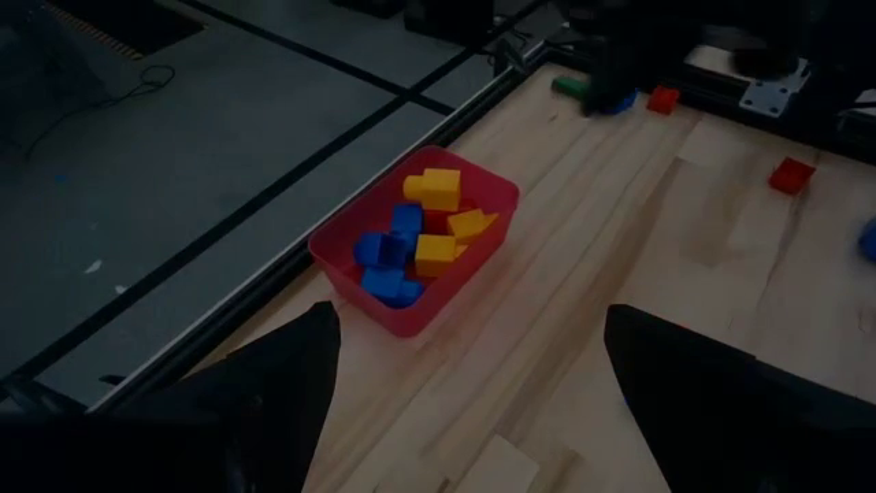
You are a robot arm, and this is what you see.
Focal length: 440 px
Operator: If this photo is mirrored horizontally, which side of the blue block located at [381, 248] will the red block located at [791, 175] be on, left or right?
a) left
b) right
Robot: a
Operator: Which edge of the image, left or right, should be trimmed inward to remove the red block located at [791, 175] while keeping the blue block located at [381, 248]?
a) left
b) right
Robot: b
